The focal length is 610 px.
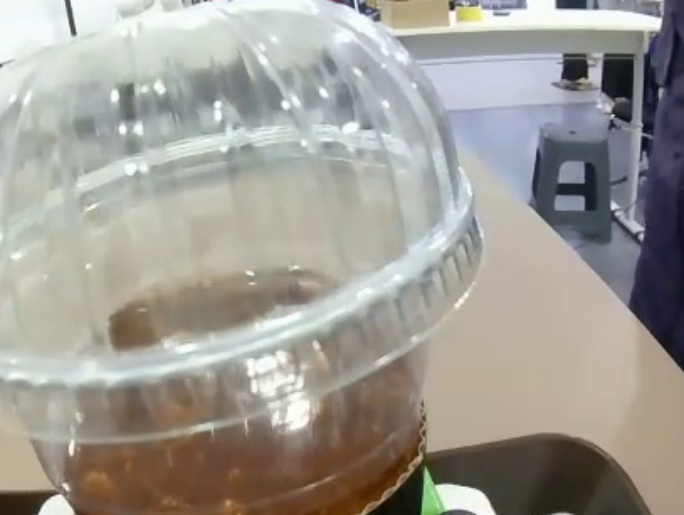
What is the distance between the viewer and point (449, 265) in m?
0.087

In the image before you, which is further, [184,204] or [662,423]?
[662,423]

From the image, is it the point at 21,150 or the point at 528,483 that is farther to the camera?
the point at 528,483

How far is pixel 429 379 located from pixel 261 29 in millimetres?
248

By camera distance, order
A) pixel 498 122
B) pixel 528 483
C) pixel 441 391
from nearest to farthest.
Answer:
pixel 528 483 < pixel 441 391 < pixel 498 122

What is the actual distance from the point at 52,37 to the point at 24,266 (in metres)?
2.838

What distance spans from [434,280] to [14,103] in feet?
0.216

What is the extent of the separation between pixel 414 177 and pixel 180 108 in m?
0.034

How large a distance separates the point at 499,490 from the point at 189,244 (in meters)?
0.183

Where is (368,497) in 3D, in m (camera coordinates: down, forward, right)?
(0.037, 0.090, 0.005)

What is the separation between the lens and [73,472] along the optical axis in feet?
0.263

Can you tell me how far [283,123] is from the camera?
81mm

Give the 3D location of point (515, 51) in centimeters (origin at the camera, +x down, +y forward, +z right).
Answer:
(-67.1, 187.5, 57.8)

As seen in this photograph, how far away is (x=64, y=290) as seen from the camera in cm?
7.5

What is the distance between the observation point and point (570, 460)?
0.695 feet

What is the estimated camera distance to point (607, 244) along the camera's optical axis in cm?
224.9

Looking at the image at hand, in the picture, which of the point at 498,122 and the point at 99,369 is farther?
the point at 498,122

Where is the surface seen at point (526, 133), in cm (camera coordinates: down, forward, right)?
(-77.9, 370.6, 118.2)

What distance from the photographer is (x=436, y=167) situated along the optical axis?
0.294 ft

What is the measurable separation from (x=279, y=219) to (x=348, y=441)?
0.034 metres

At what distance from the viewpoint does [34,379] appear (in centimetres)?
7.1

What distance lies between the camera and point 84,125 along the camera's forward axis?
7.6 centimetres

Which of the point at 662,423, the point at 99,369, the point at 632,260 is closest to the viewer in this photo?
the point at 99,369
